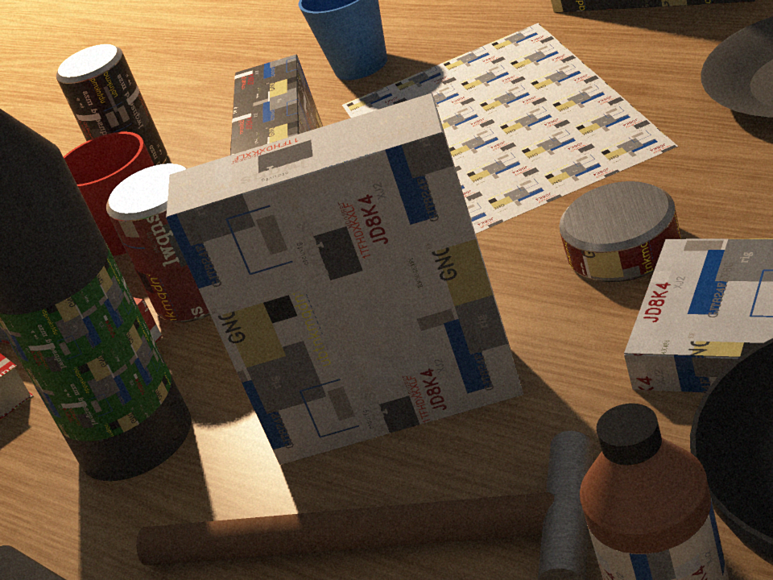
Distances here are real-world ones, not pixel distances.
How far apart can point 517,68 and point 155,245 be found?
417 mm

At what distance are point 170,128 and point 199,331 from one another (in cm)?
37.1

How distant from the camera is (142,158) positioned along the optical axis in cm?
122.5

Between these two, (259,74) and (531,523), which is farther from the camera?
(259,74)

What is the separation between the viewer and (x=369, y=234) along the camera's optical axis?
2.808 ft

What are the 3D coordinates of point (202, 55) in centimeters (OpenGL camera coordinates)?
(-20.3, 25.9, -154.1)

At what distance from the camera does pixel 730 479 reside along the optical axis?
2.563 ft

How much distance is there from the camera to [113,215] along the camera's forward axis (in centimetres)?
107.9

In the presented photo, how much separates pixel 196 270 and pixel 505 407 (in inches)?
9.07

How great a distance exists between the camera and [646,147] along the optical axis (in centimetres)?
113.8

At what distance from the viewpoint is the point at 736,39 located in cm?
119.5

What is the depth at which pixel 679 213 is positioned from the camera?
41.48 inches

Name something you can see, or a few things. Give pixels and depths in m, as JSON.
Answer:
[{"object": "can", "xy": [618, 230], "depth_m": 0.998}]

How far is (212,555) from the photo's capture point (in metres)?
0.89

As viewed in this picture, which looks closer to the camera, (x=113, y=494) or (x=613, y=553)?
(x=613, y=553)

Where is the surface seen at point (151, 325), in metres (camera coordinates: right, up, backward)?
(-0.187, -0.029, -1.110)

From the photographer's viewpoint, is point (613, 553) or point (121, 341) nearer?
point (613, 553)

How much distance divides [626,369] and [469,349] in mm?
108
